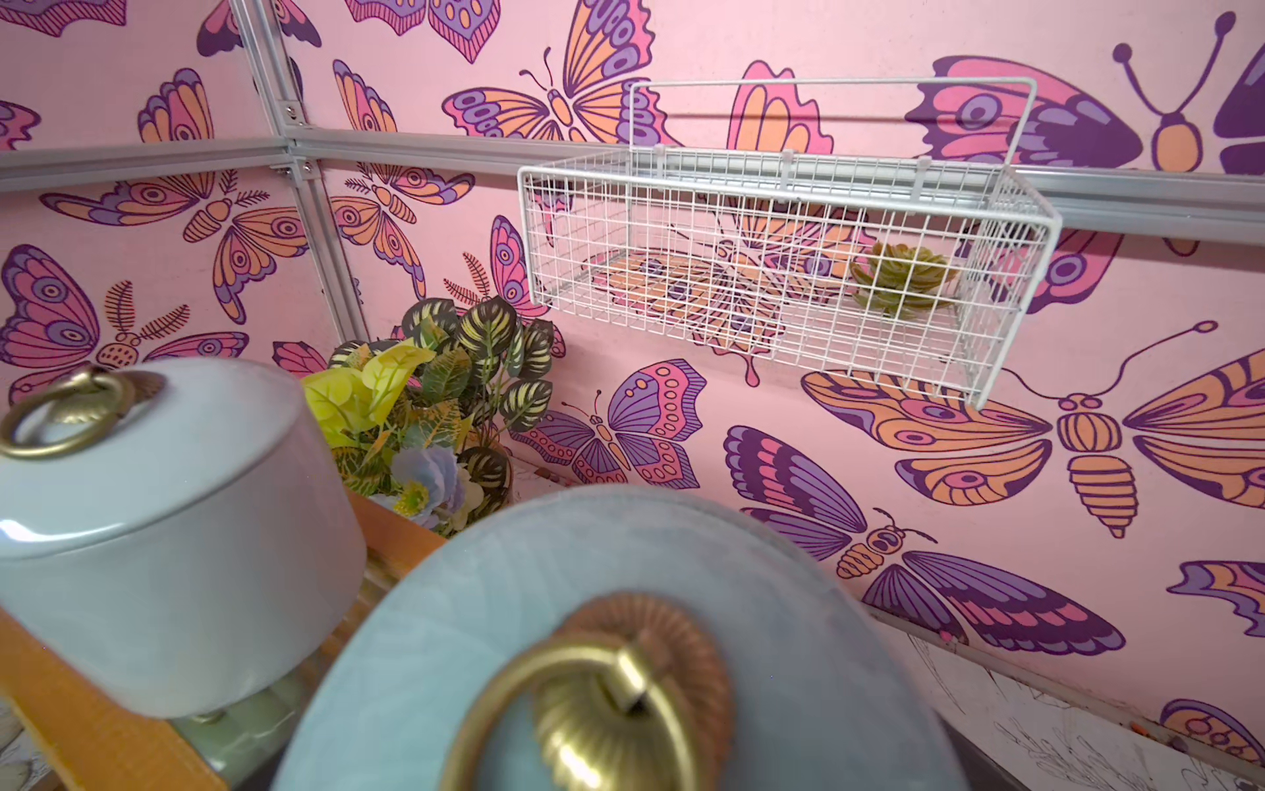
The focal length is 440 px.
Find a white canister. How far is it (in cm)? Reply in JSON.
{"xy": [182, 542], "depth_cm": 10.6}
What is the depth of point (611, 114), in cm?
41.9
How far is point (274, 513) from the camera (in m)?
0.12
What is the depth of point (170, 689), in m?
0.12
